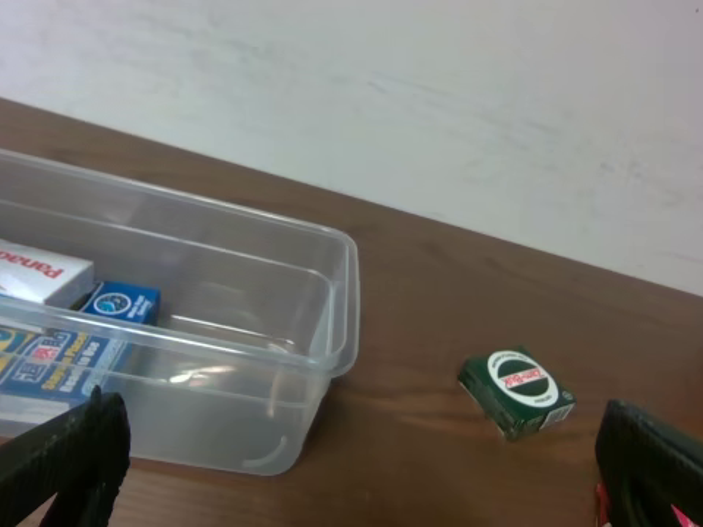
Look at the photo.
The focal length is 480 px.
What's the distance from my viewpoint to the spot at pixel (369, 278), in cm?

Roughly 46.5 centimetres.

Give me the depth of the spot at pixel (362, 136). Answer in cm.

Roughly 57.2 centimetres.

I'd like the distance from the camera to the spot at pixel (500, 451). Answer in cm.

Roughly 32.2 centimetres.

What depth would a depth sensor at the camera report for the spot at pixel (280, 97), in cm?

Roughly 55.8 centimetres.

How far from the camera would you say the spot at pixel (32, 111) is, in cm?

Roughly 58.5 centimetres.

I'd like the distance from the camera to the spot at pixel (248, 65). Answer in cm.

Roughly 54.3 centimetres.

